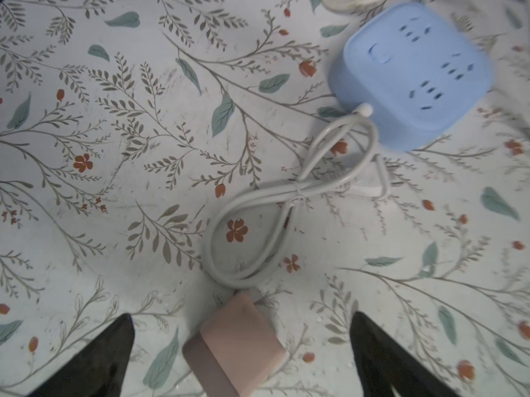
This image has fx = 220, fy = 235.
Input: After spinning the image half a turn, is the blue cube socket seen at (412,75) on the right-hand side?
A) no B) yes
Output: A)
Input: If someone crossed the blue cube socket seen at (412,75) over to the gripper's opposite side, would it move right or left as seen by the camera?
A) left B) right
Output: A)
